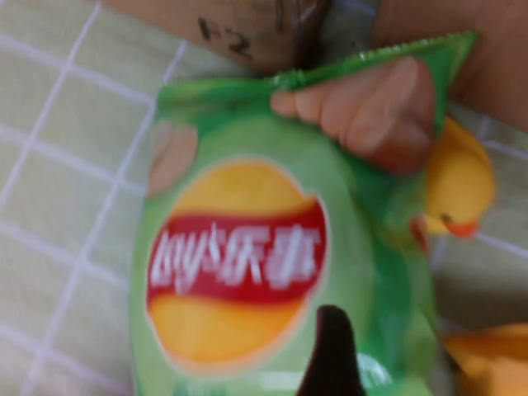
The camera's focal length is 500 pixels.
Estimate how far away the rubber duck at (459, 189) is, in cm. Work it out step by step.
Actual span ≈ 4.1 cm
Opposite edges: (454, 234), (467, 131)
Span in the image = √((467 − 454)² + (234 − 131)²) = 104 px
Distance = focal length × actual span / span in the image = 500 × 4.1 / 104 = 19.7 cm
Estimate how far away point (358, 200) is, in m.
0.149
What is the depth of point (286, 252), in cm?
14.6
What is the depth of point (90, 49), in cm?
24.5
